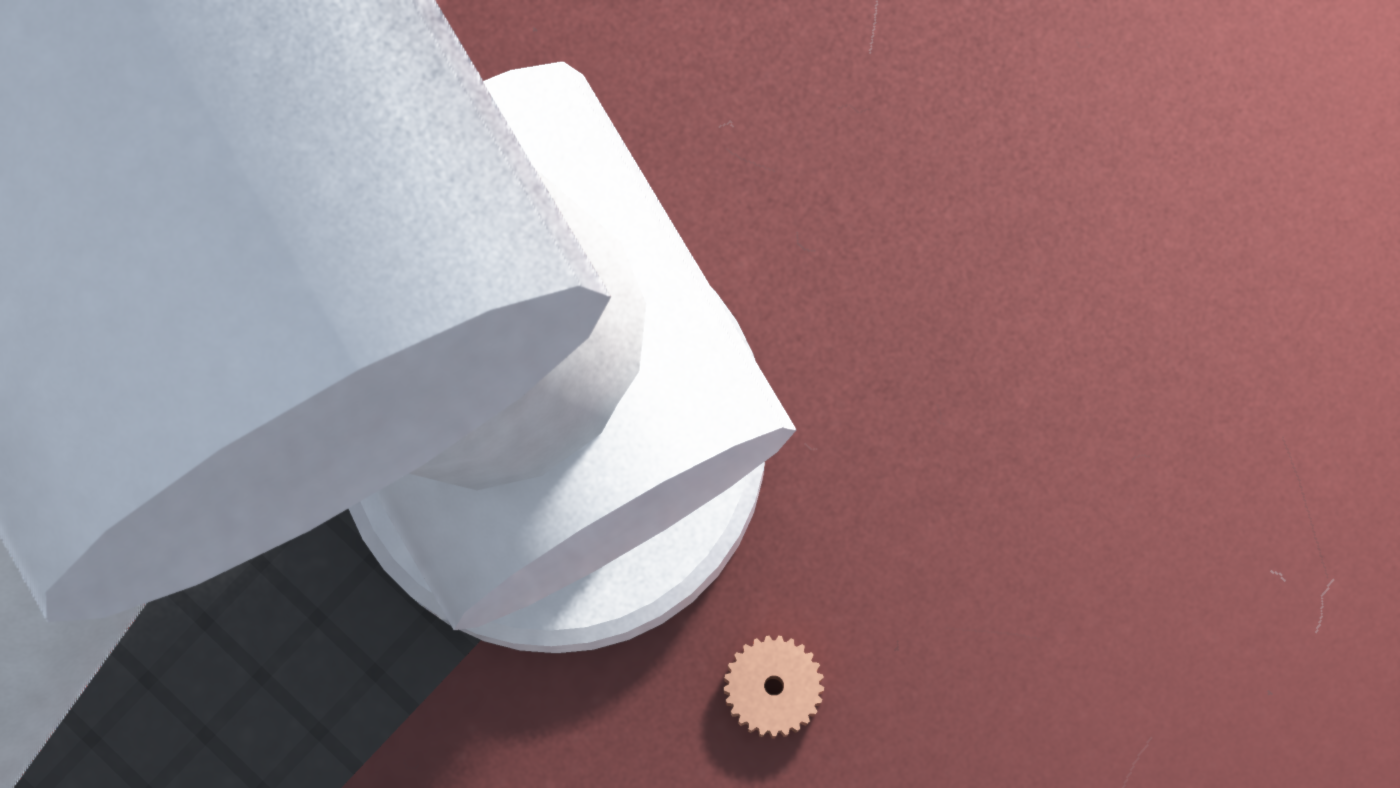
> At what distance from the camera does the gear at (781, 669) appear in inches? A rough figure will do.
33 inches.
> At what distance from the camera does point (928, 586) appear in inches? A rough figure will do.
34 inches.
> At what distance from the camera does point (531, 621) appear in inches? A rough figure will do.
32 inches.
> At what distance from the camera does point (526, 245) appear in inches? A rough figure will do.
16 inches.
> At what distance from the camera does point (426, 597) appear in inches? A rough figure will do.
32 inches.
